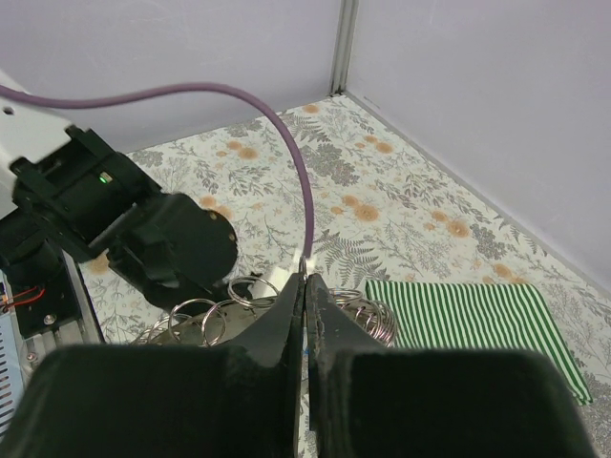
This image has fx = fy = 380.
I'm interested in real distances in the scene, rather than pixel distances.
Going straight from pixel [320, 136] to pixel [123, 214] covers 0.613 m.
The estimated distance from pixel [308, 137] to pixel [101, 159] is 0.602 m.
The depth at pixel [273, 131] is 0.841 m.
